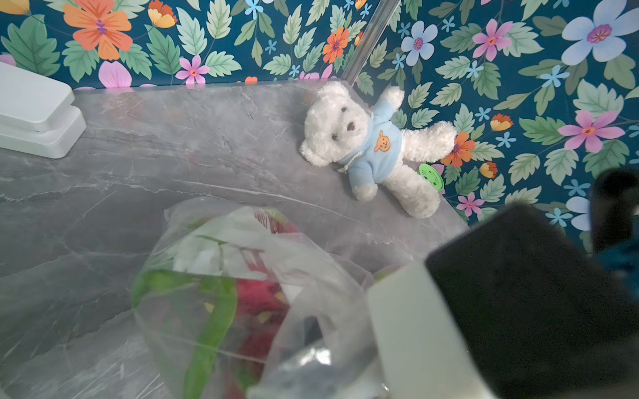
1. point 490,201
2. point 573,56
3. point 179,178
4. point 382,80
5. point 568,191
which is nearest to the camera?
point 179,178

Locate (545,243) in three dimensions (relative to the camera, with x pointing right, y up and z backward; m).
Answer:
(0.044, -0.008, -0.042)

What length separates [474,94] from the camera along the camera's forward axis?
0.525 metres

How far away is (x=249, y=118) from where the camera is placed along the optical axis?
1.436 feet

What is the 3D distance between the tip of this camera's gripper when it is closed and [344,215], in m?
0.323

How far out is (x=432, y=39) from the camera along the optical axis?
54.6 centimetres

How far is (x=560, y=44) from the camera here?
1.347 ft

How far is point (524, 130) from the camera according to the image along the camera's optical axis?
48.4 centimetres

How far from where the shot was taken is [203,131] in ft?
1.248

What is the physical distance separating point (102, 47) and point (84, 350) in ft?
1.253

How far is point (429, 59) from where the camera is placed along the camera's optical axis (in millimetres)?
565

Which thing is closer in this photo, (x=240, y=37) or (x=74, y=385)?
(x=74, y=385)

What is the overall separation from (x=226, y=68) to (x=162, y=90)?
0.138 metres

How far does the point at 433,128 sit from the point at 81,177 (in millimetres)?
578

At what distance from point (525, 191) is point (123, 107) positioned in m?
0.816

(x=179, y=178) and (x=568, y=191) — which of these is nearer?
(x=179, y=178)

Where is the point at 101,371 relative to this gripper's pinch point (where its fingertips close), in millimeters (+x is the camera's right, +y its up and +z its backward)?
(-188, -95, -106)

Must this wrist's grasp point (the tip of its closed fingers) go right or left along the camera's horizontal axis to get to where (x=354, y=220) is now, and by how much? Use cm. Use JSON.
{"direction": "right", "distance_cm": 8.4}

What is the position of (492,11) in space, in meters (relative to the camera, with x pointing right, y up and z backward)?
(0.378, 0.364, -0.459)

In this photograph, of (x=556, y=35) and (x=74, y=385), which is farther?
(x=556, y=35)

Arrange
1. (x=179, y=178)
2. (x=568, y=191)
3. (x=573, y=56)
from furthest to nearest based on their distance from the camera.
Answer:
(x=568, y=191) > (x=573, y=56) > (x=179, y=178)

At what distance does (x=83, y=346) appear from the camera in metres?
0.204

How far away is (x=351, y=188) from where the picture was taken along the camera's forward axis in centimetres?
45.2

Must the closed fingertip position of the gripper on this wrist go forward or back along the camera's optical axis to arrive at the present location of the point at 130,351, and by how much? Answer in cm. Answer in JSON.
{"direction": "forward", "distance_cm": 12.0}

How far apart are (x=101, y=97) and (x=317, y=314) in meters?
0.450

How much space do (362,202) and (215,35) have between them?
0.402m

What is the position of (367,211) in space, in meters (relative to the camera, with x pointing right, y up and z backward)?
(0.115, -0.021, -0.439)
